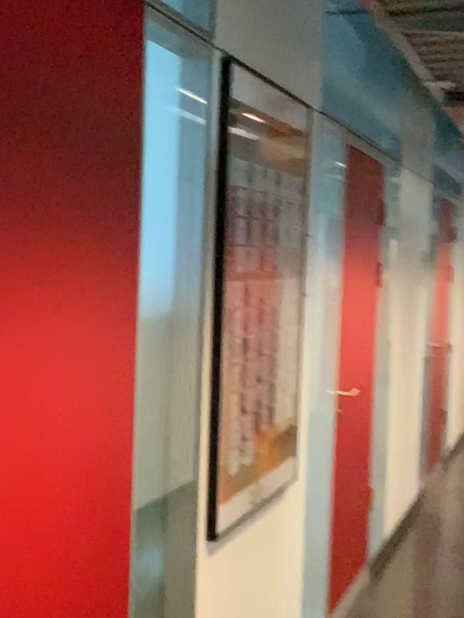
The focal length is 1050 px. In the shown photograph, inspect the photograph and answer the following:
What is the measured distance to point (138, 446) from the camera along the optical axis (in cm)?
270

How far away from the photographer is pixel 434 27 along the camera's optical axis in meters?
3.36

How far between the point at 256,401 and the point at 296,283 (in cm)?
93

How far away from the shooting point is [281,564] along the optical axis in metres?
3.80

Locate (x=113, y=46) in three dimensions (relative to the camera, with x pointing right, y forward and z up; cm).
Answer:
(-25, 218, 54)

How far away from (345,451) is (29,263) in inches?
126

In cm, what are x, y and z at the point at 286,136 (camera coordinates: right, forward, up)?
(18, 350, 57)

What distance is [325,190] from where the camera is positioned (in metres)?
4.37

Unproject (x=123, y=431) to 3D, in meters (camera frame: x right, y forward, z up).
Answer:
(-0.24, 2.31, -0.27)

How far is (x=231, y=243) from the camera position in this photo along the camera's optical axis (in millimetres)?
2956

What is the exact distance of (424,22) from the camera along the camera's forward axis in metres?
3.31

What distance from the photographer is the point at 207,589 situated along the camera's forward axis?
2947mm

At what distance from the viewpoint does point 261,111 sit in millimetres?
3179

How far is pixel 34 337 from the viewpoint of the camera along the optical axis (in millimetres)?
1888
